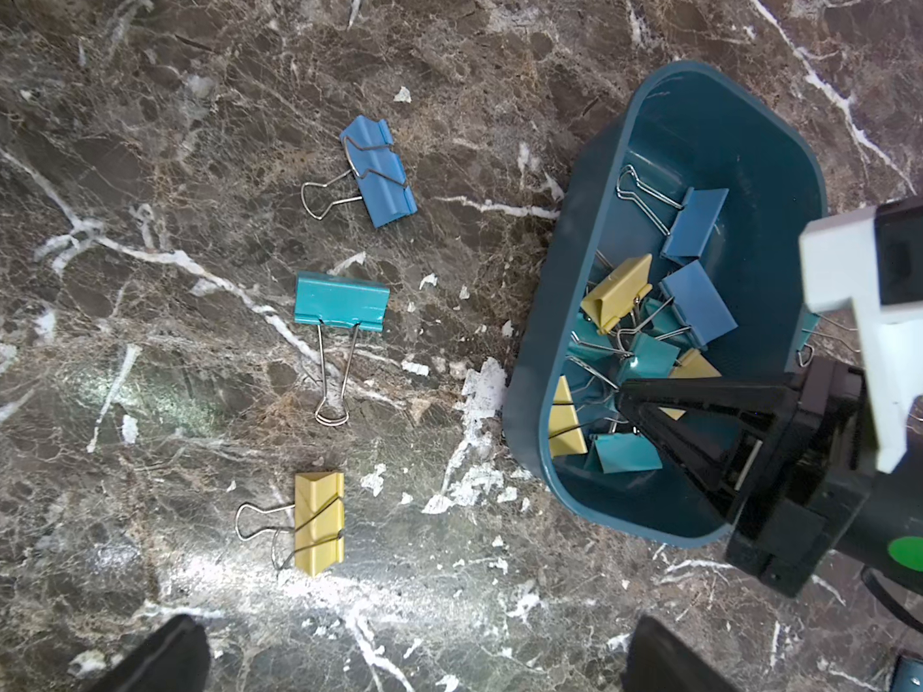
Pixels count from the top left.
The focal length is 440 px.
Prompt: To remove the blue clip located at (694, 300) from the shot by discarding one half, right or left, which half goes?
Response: Right.

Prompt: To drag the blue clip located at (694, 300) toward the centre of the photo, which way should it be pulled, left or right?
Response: Left.

